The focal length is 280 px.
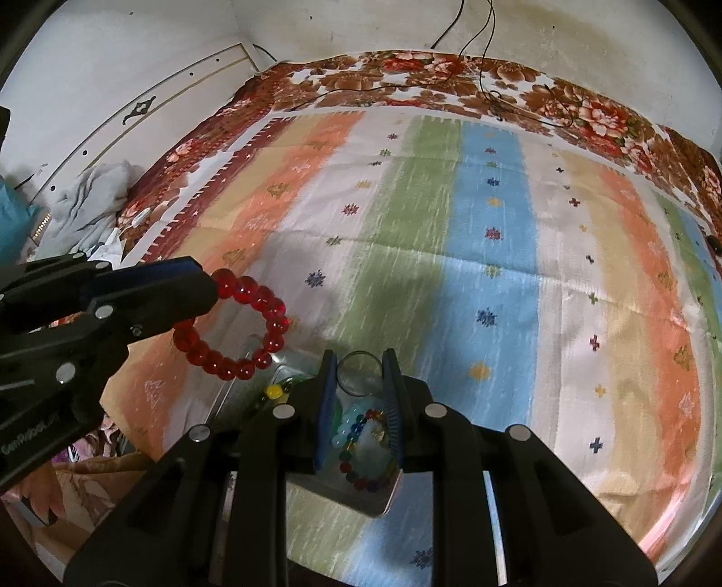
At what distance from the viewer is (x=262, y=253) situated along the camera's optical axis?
342mm

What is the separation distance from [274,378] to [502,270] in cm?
26.7

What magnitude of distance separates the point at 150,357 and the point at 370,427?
27.9 centimetres

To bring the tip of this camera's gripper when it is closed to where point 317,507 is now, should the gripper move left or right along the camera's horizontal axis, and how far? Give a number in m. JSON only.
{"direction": "left", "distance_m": 0.038}

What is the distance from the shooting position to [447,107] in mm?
539

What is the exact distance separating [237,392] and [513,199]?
417 millimetres

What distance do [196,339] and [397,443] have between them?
0.318 ft

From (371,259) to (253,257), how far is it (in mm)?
154

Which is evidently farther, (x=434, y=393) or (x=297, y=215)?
(x=297, y=215)

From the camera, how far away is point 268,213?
38.6cm

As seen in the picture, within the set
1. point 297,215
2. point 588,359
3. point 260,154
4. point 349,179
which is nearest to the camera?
point 588,359

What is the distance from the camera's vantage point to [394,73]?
669 mm

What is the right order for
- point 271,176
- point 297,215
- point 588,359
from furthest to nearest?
point 271,176 → point 297,215 → point 588,359

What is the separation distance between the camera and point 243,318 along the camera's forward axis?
28.9 cm

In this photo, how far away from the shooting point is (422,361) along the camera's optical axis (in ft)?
0.812

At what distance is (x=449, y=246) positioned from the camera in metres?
0.313

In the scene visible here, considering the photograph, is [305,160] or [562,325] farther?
[305,160]

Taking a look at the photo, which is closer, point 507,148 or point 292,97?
point 507,148

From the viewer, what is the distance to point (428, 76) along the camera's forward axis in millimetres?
641

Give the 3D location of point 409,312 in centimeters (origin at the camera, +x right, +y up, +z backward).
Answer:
(4.9, -2.0, -27.7)

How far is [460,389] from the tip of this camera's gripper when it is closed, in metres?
0.139

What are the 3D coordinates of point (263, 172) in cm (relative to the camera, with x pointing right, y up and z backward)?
(-18.1, 22.2, -45.8)

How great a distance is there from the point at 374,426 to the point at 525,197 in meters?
0.367

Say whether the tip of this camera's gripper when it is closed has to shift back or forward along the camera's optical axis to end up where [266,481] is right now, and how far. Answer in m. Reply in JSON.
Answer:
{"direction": "back", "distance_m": 0.078}

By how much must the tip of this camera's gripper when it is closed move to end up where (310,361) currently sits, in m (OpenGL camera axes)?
(-0.043, -0.021, -0.097)

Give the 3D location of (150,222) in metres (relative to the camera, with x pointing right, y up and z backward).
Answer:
(-0.431, 0.142, -0.433)

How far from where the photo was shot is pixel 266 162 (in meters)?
0.480
